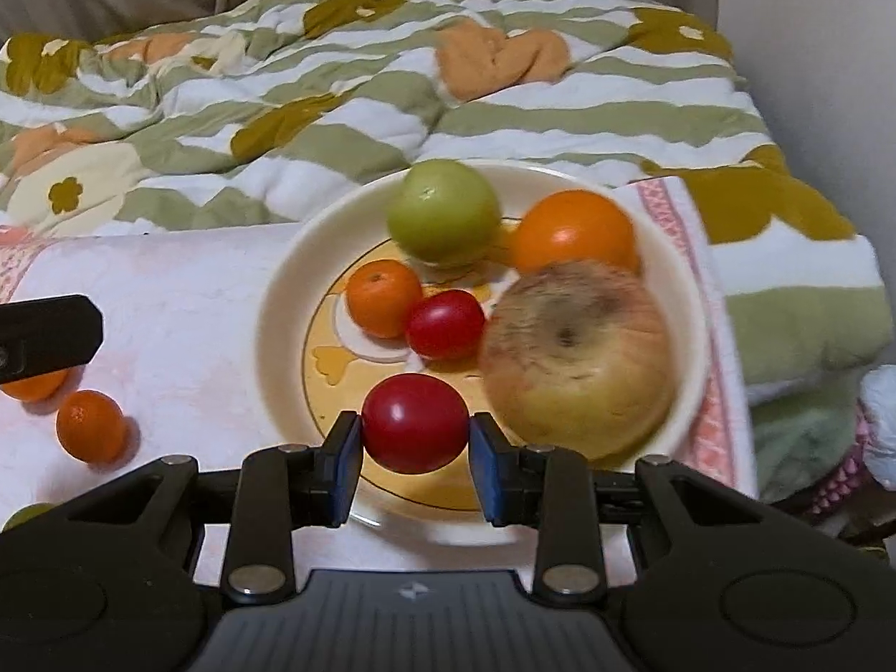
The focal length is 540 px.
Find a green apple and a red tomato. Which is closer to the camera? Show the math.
Green apple: pixel (444, 209), depth ≈ 24.6 cm
Red tomato: pixel (447, 323), depth ≈ 22.2 cm
Depths: 22.2 < 24.6
Closer to the camera: red tomato
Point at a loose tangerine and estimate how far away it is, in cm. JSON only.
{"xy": [90, 427], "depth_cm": 21.7}
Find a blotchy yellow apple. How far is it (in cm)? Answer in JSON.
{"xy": [576, 355], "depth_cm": 16.7}
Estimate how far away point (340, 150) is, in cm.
61.9
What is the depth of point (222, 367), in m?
0.263
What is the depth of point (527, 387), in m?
0.171
